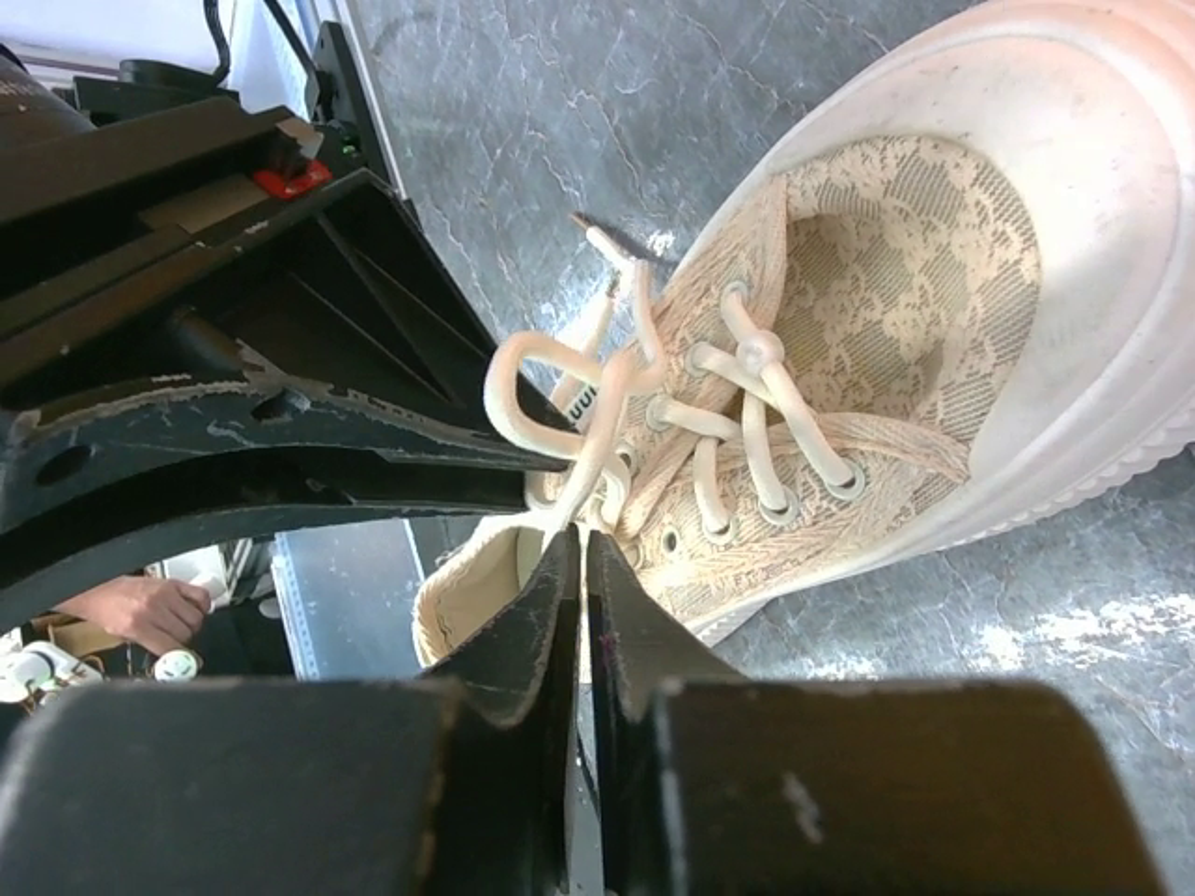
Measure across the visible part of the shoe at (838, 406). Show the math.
Actual span ≈ 8.9 cm
Opposite edges: (750, 176), (897, 561)
Apparent span = sqrt((897 - 750)^2 + (561 - 176)^2) = 412 px
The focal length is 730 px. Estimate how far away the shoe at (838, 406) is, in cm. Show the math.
Distance = focal length * actual span / apparent span = 730 * 8.9 / 412 = 15.8 cm
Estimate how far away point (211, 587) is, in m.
0.968
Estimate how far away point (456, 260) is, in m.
0.377
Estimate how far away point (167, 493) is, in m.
0.137
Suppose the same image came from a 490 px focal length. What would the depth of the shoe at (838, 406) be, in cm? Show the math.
Distance = focal length * actual span / apparent span = 490 * 8.9 / 412 = 10.6 cm
